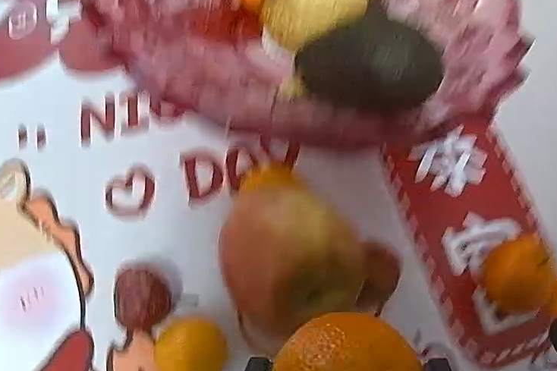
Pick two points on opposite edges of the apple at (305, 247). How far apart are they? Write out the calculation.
Actual size ≈ 6.0 cm
Edges: (225, 283), (352, 227)
Apparent size = √((352 − 225)² + (283 − 227)²) = 139 px
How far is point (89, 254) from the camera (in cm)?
22.7
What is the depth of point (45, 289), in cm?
21.5
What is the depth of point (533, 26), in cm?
37.4
